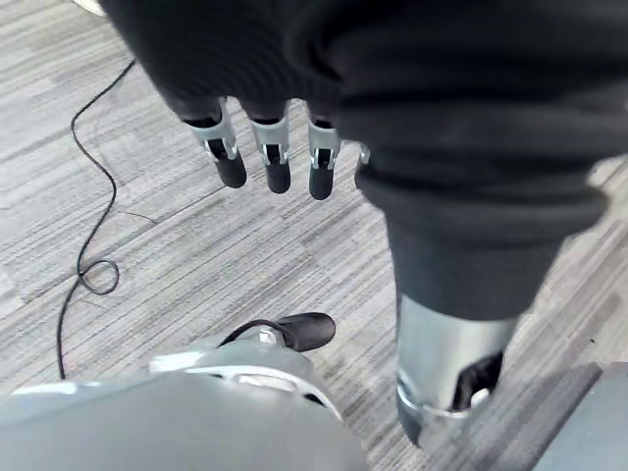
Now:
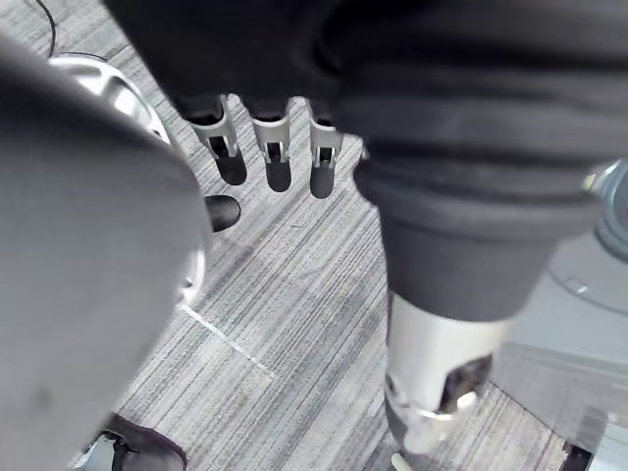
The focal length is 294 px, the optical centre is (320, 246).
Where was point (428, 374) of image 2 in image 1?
on the gripper
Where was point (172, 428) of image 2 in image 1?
out of view
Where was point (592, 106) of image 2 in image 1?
on the gripper
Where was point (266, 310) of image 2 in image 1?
out of view
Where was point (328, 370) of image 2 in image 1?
out of view
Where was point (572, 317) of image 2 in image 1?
out of view
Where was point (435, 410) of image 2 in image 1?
on the gripper
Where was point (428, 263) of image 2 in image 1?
on the gripper
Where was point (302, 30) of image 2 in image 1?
on the gripper
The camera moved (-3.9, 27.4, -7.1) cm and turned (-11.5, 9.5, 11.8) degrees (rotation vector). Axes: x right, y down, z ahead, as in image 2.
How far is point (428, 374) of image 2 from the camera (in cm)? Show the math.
In image 1: it moves with the camera, so can't triangulate
Depth ≈ 7.7 cm
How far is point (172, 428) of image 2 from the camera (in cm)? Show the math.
In image 1: out of view, so can't triangulate
Depth ≈ 51.7 cm
